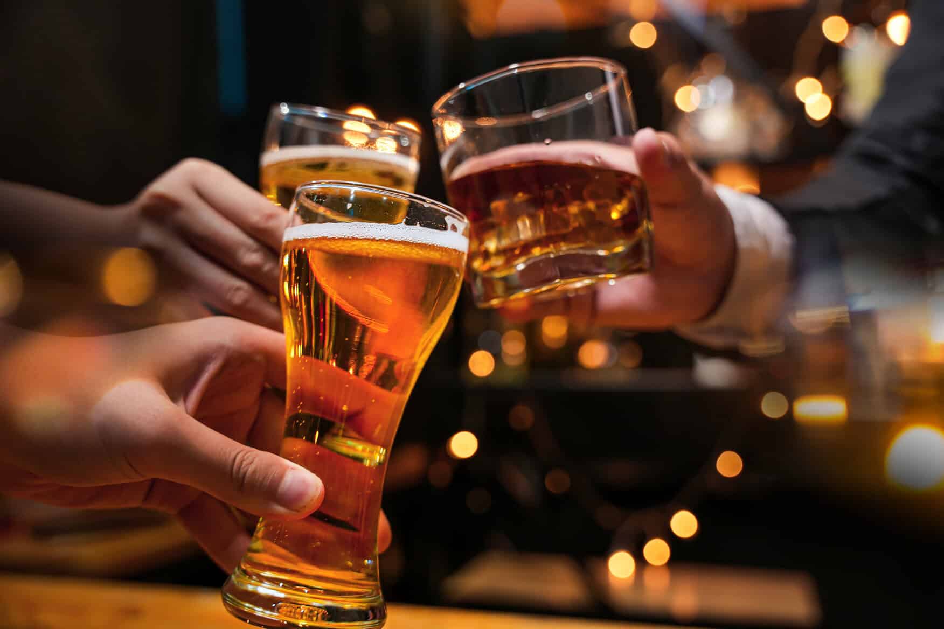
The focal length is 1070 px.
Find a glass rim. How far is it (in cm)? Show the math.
Pixel: (533, 68)
Endpoints: (430, 111), (625, 68)
Size in pixels = √((625 - 430)² + (111 - 68)²) = 200 px
Physical size ≈ 8.0 cm
Depth = focal length · physical size / size in pixels = 1070 · 8.0 / 200 = 42.8 cm
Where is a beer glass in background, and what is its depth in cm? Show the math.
Pixel: (546, 176)
Endpoints: (528, 61), (563, 287)
Size in pixels = √((563 - 528)² + (287 - 61)²) = 229 px
Physical size ≈ 9.3 cm
Depth = focal length · physical size / size in pixels = 1070 · 9.3 / 229 = 43.5 cm
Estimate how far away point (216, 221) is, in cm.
42.4
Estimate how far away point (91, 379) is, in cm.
34.4
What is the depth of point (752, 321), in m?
0.63
